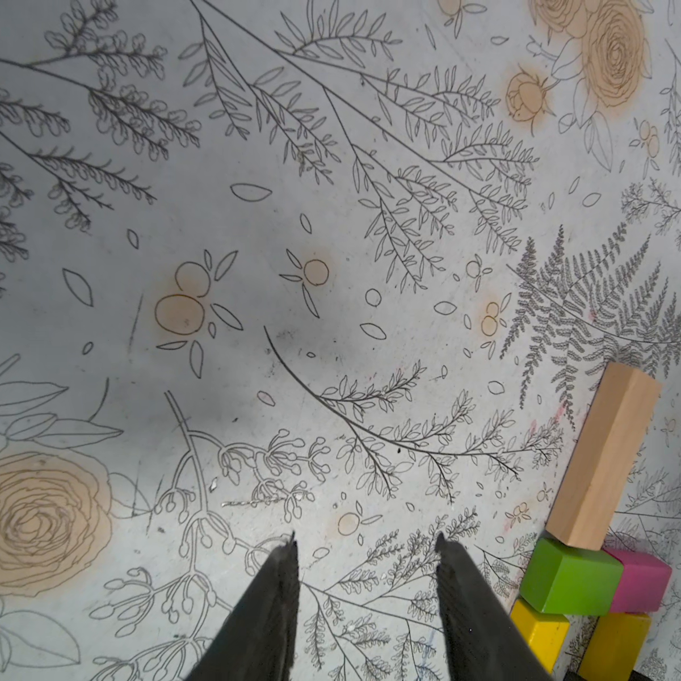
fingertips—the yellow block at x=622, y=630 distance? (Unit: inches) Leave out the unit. 9.3
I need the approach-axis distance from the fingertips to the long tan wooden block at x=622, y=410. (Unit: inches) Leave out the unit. 3.6
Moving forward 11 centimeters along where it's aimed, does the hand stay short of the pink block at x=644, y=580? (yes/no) no
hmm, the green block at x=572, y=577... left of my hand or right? right
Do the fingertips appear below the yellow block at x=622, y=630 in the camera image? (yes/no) no
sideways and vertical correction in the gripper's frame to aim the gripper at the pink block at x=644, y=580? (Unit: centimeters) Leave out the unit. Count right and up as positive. +17.0, -13.4
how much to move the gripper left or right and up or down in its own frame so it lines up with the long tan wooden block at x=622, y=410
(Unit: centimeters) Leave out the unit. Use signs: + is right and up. +12.7, -2.4
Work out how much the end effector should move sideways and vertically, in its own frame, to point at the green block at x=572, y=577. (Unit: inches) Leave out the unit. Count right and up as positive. +4.2, -3.8
